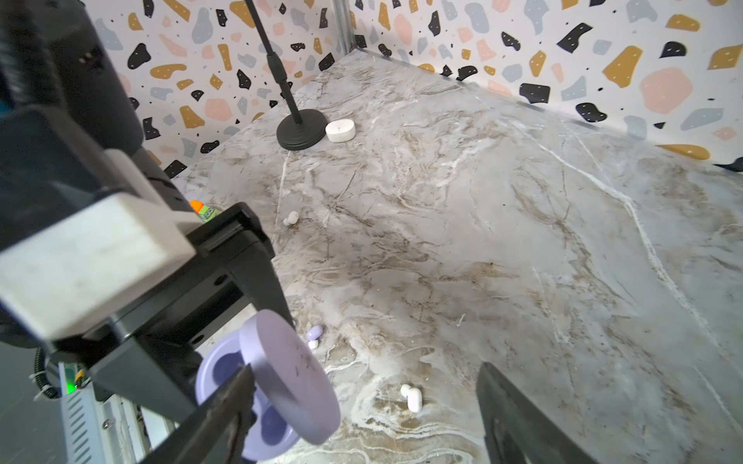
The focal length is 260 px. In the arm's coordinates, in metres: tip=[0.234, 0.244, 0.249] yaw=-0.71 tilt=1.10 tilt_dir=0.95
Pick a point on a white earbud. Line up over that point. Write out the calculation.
White earbud: pixel (412, 397)
Where the gripper would land: (400, 412)
Gap right in the picture ≈ 0.015 m
Gap up in the picture ≈ 0.012 m
Picture right, in the arm's axes = (cos(yaw), sin(yaw)) = (cos(-0.71), sin(-0.71)) = (0.758, -0.652)
Picture up, in the arm's axes = (-sin(yaw), cos(yaw)) = (0.652, 0.758)
Move = gap right × picture right + gap up × picture up = 0.015 × (0.758, -0.652) + 0.012 × (0.652, 0.758) = (0.019, -0.001) m
New position = tip + move = (0.234, 0.244) + (0.019, -0.001) = (0.253, 0.243) m
Distance to move = √(0.019² + (-0.001)²) = 0.019 m
Lined up before moving (within 0.02 m)? 0.019 < 0.02, so yes
